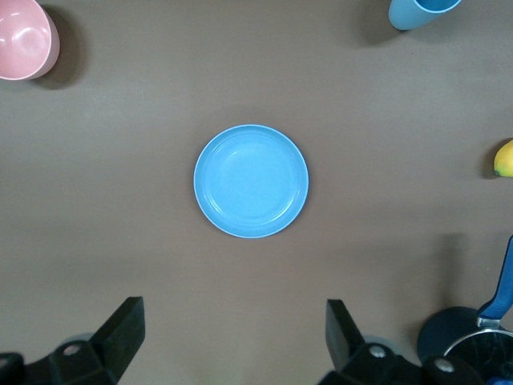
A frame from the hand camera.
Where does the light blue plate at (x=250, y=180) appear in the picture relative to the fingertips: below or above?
above
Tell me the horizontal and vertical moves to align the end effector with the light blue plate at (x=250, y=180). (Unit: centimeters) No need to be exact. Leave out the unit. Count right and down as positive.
(0, -4)
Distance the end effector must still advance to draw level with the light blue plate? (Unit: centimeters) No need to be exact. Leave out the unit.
40
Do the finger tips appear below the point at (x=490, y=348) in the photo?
no
